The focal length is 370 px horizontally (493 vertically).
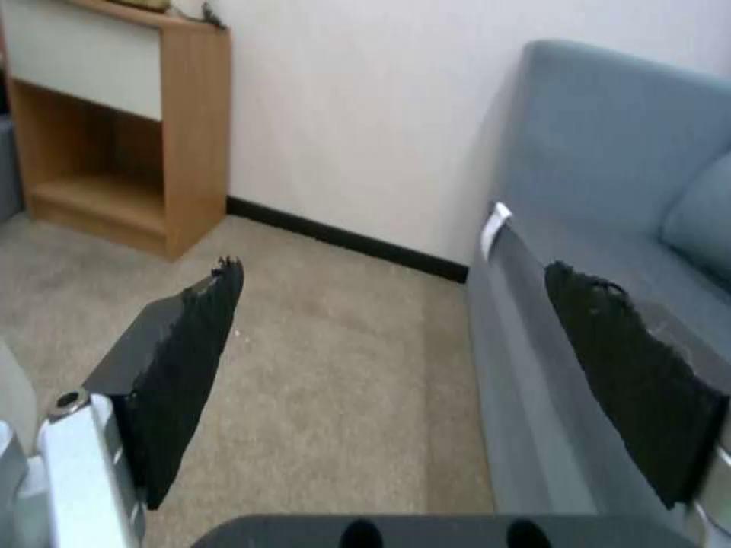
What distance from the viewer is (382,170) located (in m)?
1.159

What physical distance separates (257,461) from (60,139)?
0.933 meters

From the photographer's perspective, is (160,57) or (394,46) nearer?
(160,57)

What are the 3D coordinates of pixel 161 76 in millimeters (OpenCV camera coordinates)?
(-461, -339, 829)

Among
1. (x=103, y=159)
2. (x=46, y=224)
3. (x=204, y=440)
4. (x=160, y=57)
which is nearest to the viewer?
(x=204, y=440)

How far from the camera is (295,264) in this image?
3.588ft

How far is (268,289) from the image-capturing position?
3.193ft

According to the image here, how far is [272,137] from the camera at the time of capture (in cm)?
117.6

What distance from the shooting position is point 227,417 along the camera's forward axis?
652mm

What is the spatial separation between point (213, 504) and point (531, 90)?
959mm

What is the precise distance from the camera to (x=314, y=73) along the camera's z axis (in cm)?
110.4

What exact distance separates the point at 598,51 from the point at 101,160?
4.670 ft

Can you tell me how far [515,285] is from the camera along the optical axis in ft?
2.136

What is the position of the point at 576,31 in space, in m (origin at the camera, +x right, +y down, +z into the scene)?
(0.559, -0.488, 0.976)

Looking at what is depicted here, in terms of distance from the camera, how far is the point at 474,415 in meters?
0.793

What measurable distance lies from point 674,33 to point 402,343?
0.917 metres

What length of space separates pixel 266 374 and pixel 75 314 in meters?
0.405

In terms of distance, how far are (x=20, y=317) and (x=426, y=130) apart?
40.03 inches

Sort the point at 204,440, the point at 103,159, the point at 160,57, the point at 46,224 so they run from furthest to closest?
the point at 103,159
the point at 46,224
the point at 160,57
the point at 204,440

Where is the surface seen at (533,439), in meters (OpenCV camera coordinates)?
(0.221, 0.162, 0.489)

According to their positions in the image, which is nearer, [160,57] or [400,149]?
[160,57]

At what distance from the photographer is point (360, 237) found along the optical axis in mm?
1231
